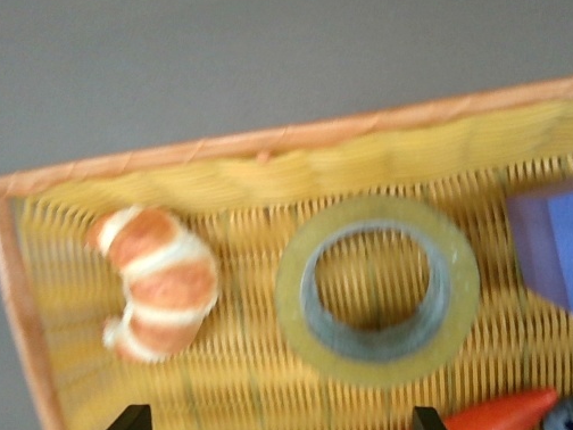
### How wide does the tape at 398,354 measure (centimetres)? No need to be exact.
About 11 cm

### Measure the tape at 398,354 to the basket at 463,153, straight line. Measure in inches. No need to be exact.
About 5 in

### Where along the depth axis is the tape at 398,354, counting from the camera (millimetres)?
About 259 mm

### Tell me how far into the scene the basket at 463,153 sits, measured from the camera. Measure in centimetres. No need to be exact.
About 24 cm

